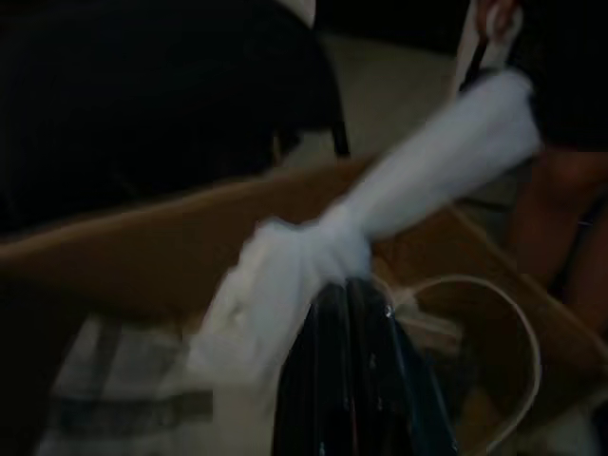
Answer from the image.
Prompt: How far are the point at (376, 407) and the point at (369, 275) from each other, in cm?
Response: roughly 5 centimeters

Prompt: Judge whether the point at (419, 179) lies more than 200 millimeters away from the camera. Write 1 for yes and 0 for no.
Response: 0

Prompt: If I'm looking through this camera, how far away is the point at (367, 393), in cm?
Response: roughly 7 centimeters

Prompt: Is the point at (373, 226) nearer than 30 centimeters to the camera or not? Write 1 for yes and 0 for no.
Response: 1

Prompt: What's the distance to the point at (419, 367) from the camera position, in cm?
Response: roughly 7 centimeters

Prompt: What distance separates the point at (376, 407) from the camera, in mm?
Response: roughly 66 millimeters

